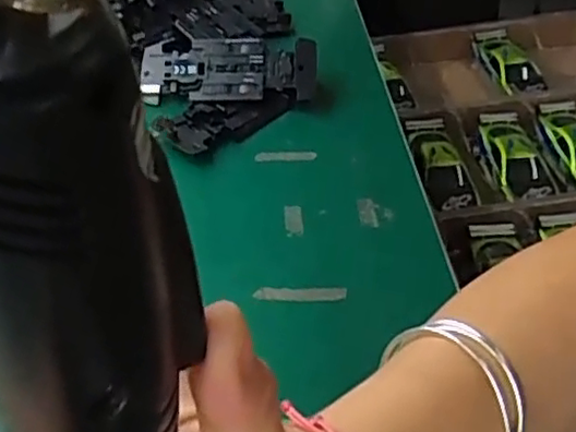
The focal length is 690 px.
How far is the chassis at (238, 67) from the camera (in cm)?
50.9
